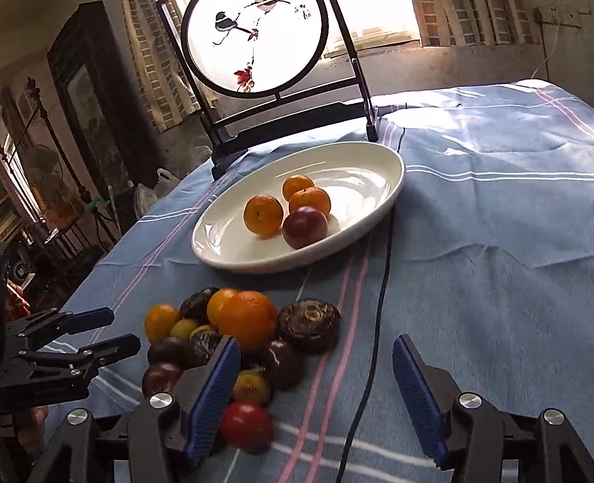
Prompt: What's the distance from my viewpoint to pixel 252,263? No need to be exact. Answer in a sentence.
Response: The distance between the camera and pixel 252,263 comes out to 25 centimeters.

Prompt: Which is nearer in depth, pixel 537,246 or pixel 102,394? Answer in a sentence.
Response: From the camera's viewpoint, the closer of pixel 537,246 and pixel 102,394 is pixel 537,246.

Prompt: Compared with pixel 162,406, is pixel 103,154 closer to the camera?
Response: Nope.

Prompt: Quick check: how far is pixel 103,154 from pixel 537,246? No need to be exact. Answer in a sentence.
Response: A straight line from pixel 103,154 to pixel 537,246 would be 205 centimeters long.

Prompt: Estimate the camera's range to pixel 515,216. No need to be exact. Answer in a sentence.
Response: Looking through the camera, pixel 515,216 is about 22 centimeters away.

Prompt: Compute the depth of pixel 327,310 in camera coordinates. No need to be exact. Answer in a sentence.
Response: Measured from the camera, pixel 327,310 is 21 centimeters away.

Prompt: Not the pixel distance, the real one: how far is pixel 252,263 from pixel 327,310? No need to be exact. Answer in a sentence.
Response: The direct distance between pixel 252,263 and pixel 327,310 works out to 8 centimeters.

